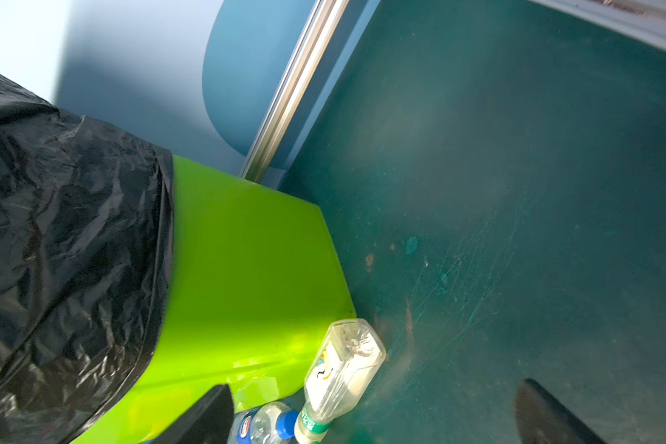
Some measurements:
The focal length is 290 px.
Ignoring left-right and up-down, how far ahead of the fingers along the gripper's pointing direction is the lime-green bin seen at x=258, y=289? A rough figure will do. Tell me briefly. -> 180 millimetres forward.
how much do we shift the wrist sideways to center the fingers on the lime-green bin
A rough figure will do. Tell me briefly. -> Something like 104 millimetres left.
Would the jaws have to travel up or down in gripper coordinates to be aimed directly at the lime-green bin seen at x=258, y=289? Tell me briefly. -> It's down.
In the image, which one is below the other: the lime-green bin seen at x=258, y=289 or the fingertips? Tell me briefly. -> The fingertips appear below the lime-green bin seen at x=258, y=289 in the image.
